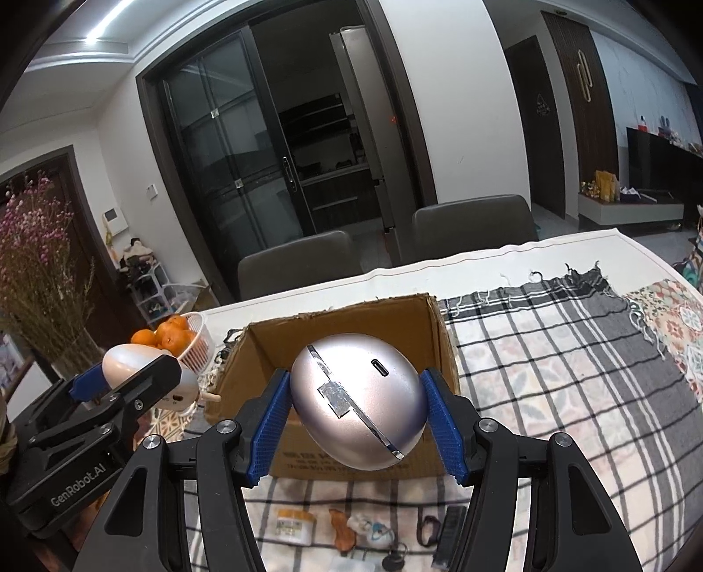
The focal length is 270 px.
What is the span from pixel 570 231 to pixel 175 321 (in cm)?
298.7

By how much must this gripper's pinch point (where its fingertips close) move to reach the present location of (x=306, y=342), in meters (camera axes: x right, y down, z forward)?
(-0.062, 0.012, 0.200)

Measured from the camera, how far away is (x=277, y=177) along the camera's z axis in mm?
1409

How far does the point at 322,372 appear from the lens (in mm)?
101

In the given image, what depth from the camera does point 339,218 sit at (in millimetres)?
3349

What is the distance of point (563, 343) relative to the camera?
32.9 centimetres

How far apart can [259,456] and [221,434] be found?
0.01 metres

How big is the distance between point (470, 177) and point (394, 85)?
63.5 cm

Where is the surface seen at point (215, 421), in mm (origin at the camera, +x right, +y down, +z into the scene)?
(-135, 113, 217)

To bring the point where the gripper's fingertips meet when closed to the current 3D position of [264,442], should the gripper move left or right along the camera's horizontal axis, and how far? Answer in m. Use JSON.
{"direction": "left", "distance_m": 0.030}

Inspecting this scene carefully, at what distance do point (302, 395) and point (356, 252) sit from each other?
62.2cm

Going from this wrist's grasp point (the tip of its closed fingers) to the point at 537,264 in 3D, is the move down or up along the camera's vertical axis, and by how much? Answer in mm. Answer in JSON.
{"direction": "up", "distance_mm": 126}

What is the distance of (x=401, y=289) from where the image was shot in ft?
1.91

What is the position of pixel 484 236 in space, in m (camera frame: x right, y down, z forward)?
(0.349, -0.179, 0.662)

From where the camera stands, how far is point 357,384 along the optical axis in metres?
0.10

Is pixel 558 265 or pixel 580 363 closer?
pixel 580 363

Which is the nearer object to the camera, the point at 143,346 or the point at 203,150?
the point at 143,346

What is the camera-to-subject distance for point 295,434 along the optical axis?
19.0 centimetres

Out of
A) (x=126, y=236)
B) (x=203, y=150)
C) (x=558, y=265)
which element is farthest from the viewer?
(x=126, y=236)

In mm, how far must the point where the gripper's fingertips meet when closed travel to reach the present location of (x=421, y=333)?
193

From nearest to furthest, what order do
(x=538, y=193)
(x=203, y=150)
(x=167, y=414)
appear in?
(x=167, y=414)
(x=203, y=150)
(x=538, y=193)

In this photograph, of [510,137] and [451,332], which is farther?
[510,137]

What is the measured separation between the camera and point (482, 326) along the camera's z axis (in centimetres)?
42.0

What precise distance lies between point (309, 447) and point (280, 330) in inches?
6.18

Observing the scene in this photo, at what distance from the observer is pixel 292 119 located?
9.267ft

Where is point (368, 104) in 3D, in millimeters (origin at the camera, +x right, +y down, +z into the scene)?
(73, -1146, 1255)
